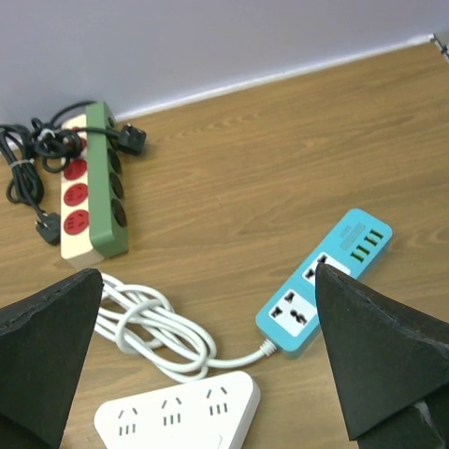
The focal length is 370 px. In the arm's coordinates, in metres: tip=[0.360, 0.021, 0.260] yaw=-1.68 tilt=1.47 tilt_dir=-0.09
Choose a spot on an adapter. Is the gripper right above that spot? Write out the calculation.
Adapter: at (206, 413)
Going straight down, the gripper lands at: (278, 387)
Error right in the image: about -0.059 m
Error up in the image: about -0.025 m
Image right, in the arm's axes = (cos(yaw), sin(yaw)) = (cos(-1.68), sin(-1.68)) = (-0.109, -0.994)
Image up, in the arm's axes = (-sin(yaw), cos(yaw)) = (0.994, -0.109)
Move = error right * image right + error up * image up = -0.059 * (-0.109, -0.994) + (-0.025) * (0.994, -0.109) = (-0.018, 0.061) m
Target = tip + move = (0.360, 0.021) + (-0.018, 0.061) = (0.342, 0.082) m
Length of the move = sqrt((-0.018)^2 + 0.061^2) = 0.064 m
Lined up (within 0.02 m)? 0.064 >= 0.02, so no
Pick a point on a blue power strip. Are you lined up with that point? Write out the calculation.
Blue power strip: at (287, 320)
Going straight down, the gripper lands at: (278, 387)
Error right in the image: about 0.017 m
Error up in the image: about 0.050 m
Image right, in the arm's axes = (cos(yaw), sin(yaw)) = (cos(-1.68), sin(-1.68)) = (-0.109, -0.994)
Image up, in the arm's axes = (-sin(yaw), cos(yaw)) = (0.994, -0.109)
Move = error right * image right + error up * image up = 0.017 * (-0.109, -0.994) + 0.050 * (0.994, -0.109) = (0.048, -0.022) m
Target = tip + move = (0.360, 0.021) + (0.048, -0.022) = (0.408, -0.001) m
Length of the move = sqrt(0.048^2 + (-0.022)^2) = 0.053 m
Lined up (within 0.02 m)? 0.053 >= 0.02, so no
